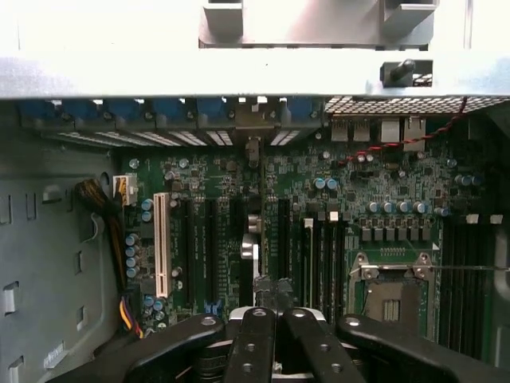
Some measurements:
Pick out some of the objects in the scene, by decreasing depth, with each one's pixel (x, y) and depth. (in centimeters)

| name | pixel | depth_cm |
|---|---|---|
| green motherboard | [327, 223] | 26.2 |
| red wire | [460, 114] | 23.4 |
| black cable bundle | [89, 192] | 19.5 |

